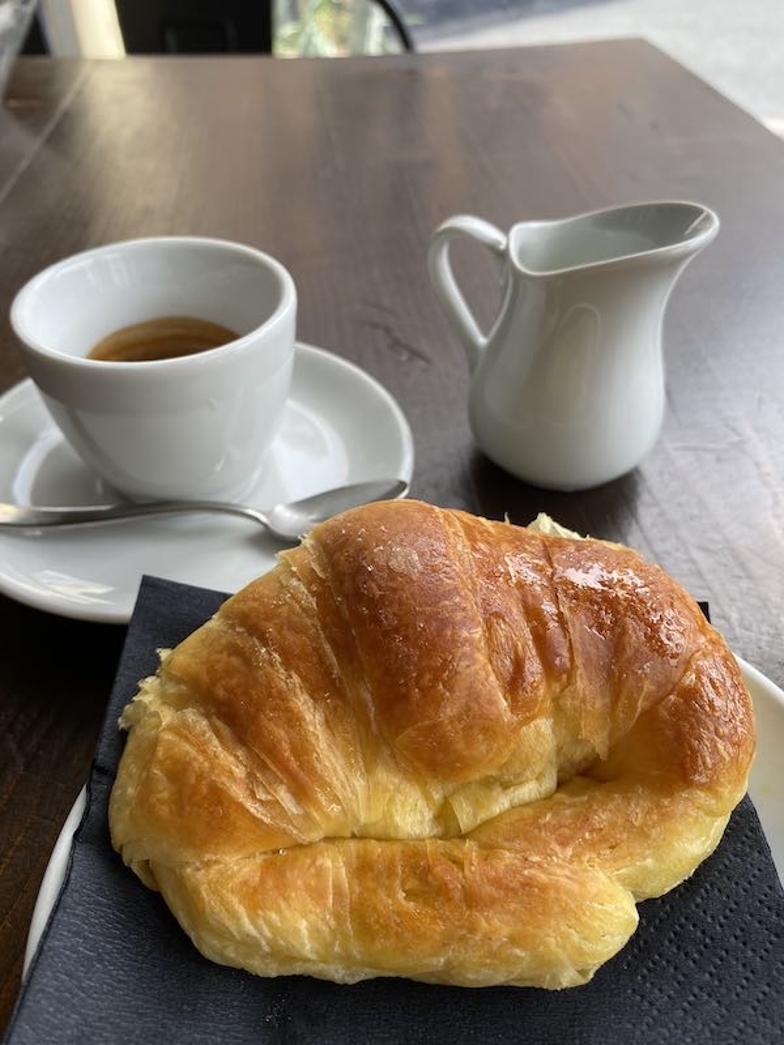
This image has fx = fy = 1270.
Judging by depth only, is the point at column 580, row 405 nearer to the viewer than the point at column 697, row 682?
nope
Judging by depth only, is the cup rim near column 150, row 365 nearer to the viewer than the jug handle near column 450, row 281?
yep
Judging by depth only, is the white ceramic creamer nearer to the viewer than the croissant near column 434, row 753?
nope
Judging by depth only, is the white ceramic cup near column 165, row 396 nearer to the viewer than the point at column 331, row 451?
yep
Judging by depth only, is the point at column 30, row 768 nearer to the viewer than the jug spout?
yep
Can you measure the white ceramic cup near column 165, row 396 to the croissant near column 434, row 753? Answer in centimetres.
roughly 11.7 cm
